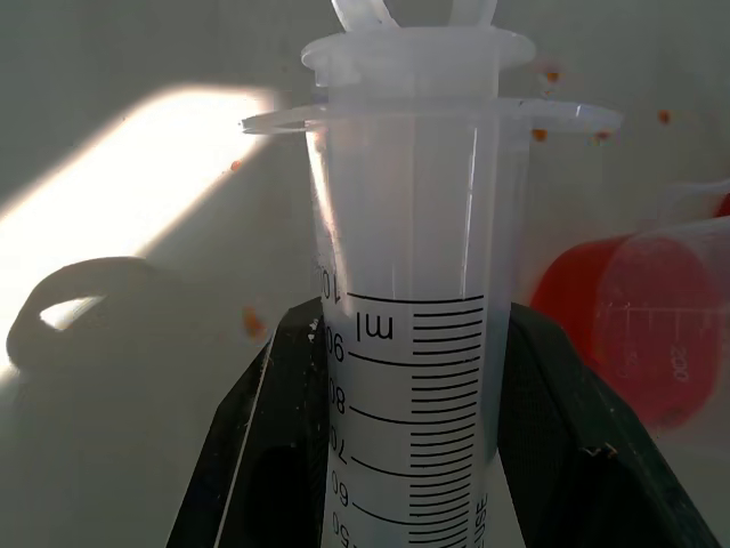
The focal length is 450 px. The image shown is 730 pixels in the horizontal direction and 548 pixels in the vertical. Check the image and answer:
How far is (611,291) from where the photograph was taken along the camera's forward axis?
13.6 centimetres

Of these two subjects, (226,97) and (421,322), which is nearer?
(421,322)

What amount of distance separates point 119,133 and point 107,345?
6.0 centimetres

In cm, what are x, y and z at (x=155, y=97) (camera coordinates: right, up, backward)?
(-6.2, 5.2, -13.0)

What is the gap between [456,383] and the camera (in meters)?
0.075

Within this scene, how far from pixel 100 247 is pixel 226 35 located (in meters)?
0.076

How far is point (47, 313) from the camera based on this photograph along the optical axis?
11.6 cm

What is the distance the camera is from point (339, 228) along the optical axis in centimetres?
7.4

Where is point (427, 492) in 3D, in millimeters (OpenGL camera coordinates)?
(11, -38, -79)

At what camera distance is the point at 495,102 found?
69 millimetres

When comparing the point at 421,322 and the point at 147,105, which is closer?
the point at 421,322

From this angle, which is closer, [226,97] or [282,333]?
[282,333]

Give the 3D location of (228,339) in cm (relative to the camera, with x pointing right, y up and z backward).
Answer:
(-4.0, -1.9, -13.0)

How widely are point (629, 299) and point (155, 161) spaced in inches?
5.75

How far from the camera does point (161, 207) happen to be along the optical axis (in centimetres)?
12.8

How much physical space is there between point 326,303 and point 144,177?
81 mm

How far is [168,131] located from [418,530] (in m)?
0.122

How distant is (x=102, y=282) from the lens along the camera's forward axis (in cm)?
12.1

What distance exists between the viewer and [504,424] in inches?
3.20

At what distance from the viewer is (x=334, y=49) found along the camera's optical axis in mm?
73
